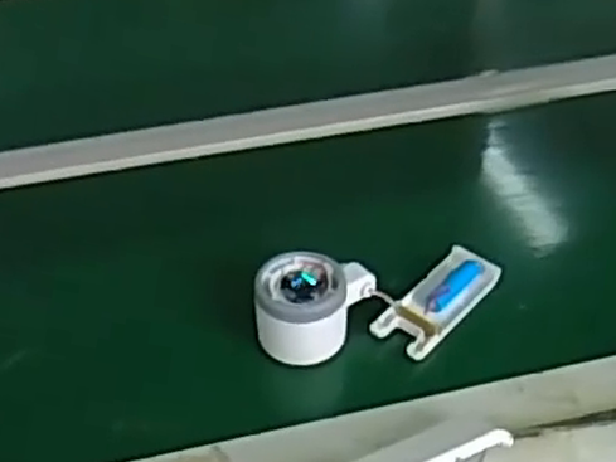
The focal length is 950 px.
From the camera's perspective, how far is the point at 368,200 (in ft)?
2.715

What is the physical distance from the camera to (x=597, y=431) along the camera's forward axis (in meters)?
0.546

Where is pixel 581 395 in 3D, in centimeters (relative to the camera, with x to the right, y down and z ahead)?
(16.8, 10.2, 58.0)

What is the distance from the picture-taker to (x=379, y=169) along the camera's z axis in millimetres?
826

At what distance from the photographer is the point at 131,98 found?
1.058 metres

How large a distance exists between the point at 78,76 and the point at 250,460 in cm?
62.2

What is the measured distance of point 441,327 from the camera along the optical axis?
2.049 ft

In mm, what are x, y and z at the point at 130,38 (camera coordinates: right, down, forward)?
(-189, -204, 1035)

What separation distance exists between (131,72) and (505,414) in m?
0.642

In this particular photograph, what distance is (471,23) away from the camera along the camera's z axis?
110.3cm

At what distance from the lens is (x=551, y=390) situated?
58.4 centimetres

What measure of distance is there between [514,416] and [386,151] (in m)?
0.324

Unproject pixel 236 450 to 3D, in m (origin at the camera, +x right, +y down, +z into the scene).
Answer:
(-0.043, 0.131, 0.560)

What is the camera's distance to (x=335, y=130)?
32.93 inches

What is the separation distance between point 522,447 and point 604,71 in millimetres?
452

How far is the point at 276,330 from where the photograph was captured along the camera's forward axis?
0.610 meters
